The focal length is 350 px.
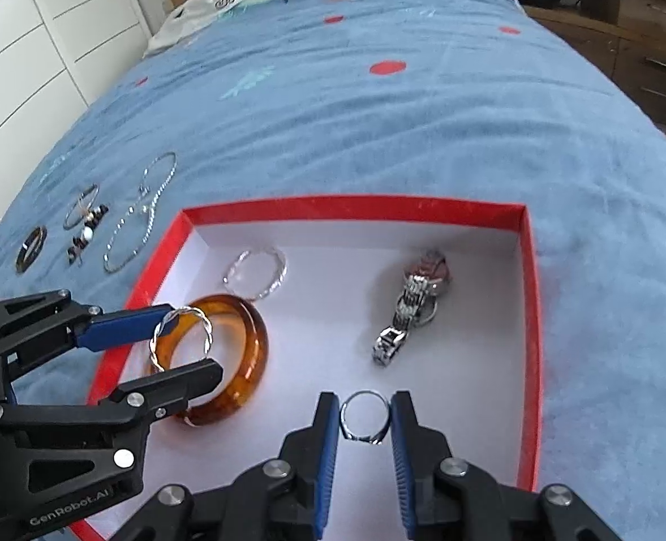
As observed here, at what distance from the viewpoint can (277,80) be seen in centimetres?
40.9

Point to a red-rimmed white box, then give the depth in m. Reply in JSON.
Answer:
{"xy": [531, 292], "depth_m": 0.119}

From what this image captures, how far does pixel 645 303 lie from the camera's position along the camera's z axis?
12.6cm

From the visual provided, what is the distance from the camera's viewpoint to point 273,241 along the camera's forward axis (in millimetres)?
214

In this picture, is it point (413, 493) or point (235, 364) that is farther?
point (235, 364)

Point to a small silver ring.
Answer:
(364,420)

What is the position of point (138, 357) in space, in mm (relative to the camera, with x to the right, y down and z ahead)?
(-116, 48, 178)

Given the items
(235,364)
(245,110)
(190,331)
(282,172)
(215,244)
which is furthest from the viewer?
(245,110)

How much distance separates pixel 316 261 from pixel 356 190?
59 mm

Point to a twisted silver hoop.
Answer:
[257,273]

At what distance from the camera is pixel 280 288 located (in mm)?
197

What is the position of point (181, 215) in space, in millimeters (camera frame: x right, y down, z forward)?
(-100, -38, 212)

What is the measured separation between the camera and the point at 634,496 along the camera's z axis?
0.257 feet

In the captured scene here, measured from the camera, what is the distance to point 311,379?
16.0 centimetres

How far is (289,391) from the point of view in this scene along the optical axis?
6.26 inches

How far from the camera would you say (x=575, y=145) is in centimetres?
20.8

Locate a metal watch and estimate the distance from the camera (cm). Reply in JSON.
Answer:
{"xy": [415, 304], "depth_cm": 15.8}

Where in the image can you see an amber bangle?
[251,343]

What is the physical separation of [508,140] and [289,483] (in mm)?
256

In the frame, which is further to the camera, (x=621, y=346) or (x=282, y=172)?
(x=282, y=172)

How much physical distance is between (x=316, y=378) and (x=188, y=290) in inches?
4.46

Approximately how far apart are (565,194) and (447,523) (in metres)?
0.203
